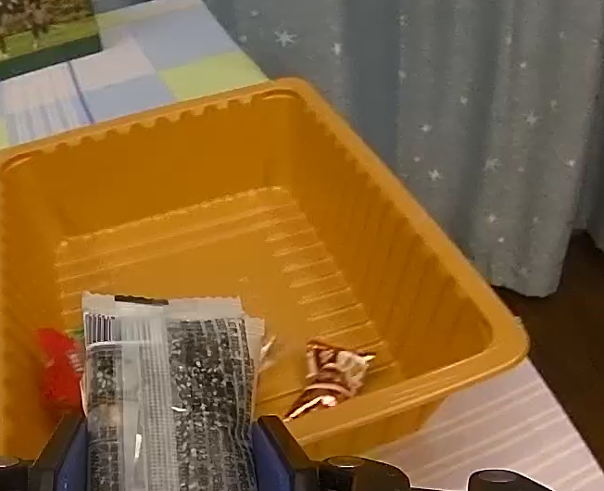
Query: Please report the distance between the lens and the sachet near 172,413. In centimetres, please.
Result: 13.8 centimeters
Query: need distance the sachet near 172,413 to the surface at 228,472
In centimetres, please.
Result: 1.7 centimeters
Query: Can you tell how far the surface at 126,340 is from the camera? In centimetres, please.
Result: 14.8 centimeters
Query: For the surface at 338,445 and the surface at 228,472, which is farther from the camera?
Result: the surface at 338,445
